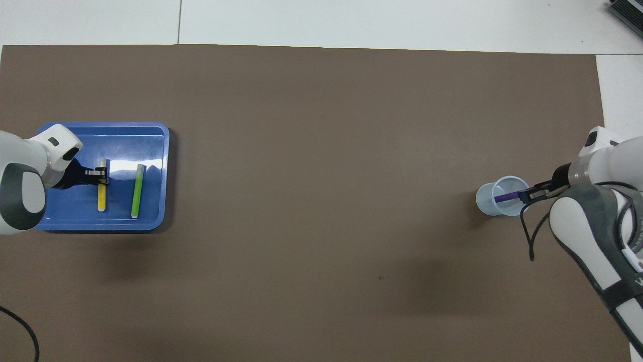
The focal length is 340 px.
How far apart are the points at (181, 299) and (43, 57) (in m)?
0.753
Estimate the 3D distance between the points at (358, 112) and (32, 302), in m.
0.924
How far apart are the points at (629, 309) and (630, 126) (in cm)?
74.3
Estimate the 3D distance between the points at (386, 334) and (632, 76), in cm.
95.1
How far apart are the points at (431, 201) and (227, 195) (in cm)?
52.0
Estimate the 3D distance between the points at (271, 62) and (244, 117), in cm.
16.8
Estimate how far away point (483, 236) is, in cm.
86.2
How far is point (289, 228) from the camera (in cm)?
86.2
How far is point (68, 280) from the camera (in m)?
0.832
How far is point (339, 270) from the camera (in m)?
0.853
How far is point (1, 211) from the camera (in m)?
0.536
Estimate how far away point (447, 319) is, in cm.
83.9
